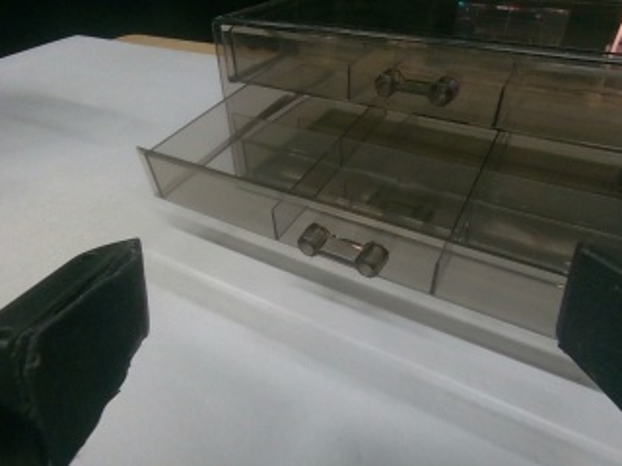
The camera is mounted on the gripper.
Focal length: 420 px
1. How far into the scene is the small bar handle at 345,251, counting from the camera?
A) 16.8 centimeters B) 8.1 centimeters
A
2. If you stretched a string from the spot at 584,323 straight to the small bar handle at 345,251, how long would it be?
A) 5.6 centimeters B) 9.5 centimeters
B
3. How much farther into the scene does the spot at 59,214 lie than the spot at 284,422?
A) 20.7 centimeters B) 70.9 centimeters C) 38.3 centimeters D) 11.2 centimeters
D
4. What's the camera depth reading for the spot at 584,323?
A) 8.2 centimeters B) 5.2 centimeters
A
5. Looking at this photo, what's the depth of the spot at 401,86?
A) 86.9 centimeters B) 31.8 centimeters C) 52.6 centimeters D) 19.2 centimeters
D
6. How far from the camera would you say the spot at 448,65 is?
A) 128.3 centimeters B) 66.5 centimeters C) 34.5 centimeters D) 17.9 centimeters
D
